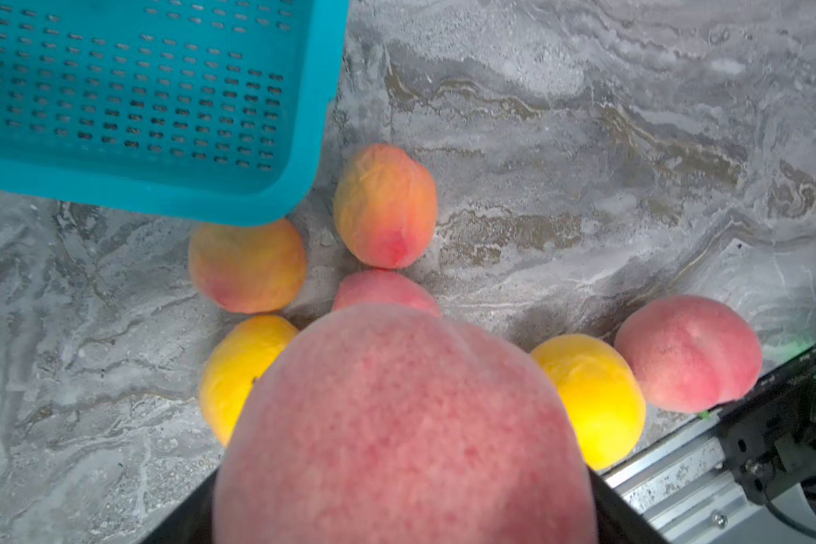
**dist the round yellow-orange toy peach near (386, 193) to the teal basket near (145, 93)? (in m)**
0.194

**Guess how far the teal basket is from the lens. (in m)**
0.251

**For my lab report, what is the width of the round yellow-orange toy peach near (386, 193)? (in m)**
0.063

